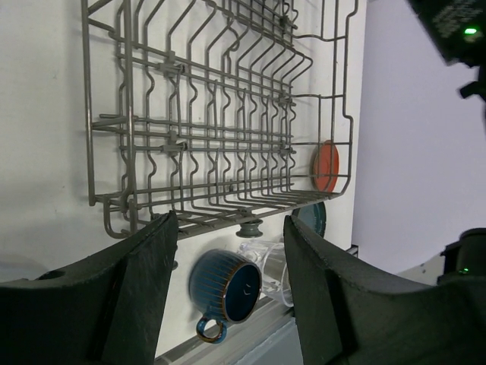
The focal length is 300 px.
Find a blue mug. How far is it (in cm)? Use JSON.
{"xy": [225, 280], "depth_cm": 33.9}
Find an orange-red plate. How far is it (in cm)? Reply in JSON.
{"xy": [324, 163], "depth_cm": 63.3}
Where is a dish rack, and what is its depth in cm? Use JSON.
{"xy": [216, 98], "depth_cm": 38.0}
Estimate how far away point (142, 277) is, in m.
0.099
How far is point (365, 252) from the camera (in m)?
0.882
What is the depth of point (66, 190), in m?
0.251
